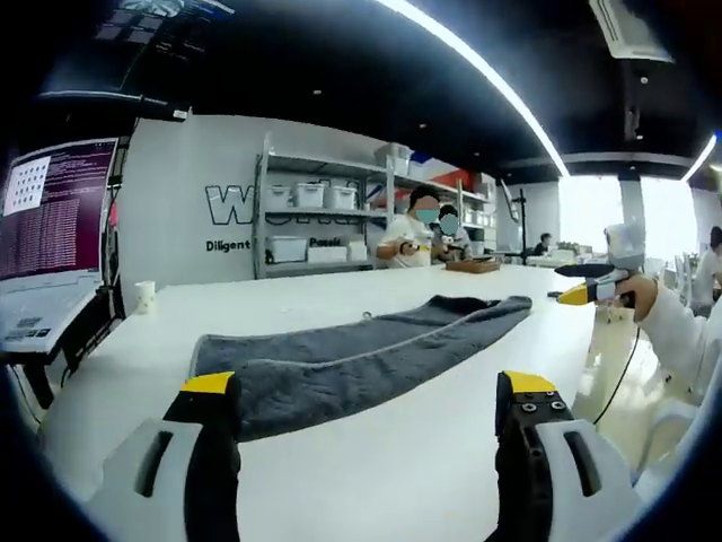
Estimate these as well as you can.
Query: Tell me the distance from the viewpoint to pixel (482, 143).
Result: ~348cm.
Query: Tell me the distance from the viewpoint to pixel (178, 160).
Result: ~188cm.
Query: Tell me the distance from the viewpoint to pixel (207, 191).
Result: ~218cm.
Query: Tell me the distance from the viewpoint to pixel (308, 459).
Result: ~15cm.
